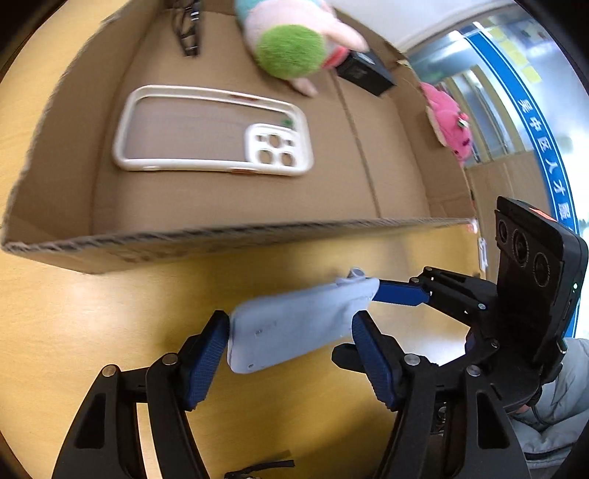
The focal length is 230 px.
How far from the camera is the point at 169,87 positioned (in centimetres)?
13.0

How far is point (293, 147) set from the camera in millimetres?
188

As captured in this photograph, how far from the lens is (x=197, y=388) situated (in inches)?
2.60

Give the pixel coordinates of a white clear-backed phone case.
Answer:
[212,132]

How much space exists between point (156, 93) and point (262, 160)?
0.370 ft

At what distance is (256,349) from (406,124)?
0.41 meters

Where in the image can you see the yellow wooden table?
(92, 332)

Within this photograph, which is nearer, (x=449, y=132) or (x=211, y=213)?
(x=211, y=213)

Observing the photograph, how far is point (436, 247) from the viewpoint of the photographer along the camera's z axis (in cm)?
33.1

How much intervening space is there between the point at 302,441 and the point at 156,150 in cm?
27.8

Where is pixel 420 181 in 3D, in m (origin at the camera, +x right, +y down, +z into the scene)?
(0.213, -0.114, 0.320)

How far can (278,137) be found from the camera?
0.18 metres

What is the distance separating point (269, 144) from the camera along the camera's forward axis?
0.579 feet

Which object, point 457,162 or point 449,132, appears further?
point 449,132

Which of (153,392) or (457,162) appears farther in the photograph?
(457,162)

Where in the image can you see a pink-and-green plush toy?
(291, 48)

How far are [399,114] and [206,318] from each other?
17.06 inches

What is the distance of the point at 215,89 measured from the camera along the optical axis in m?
0.15

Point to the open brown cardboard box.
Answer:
[228,231]

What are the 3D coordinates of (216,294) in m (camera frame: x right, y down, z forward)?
(-0.051, 0.030, 0.147)

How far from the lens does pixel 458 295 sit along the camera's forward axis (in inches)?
5.25
